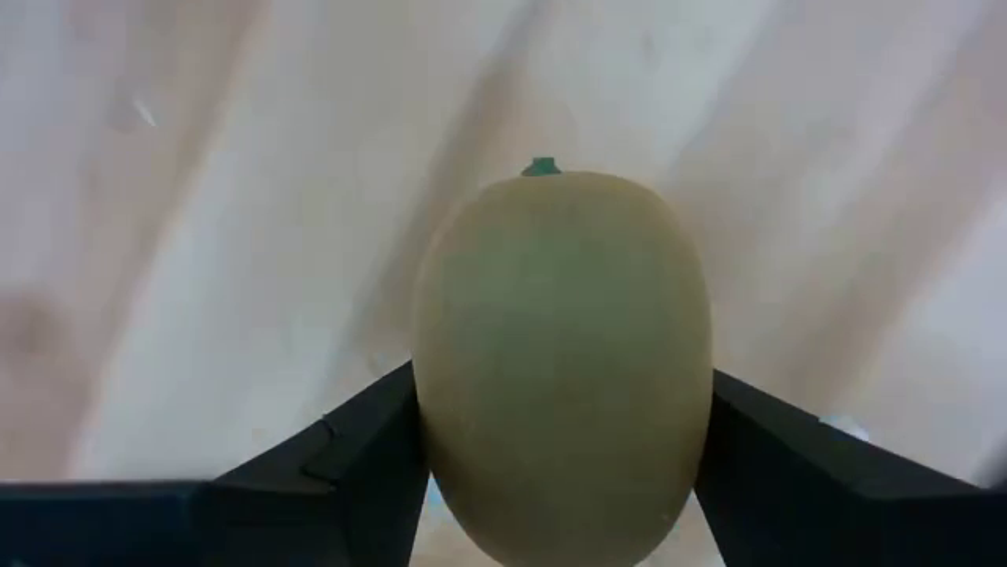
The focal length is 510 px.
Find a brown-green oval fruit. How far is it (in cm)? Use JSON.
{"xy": [560, 363], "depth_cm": 7.5}
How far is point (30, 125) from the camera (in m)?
0.104
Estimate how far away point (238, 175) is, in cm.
11.1
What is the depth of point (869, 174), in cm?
12.7
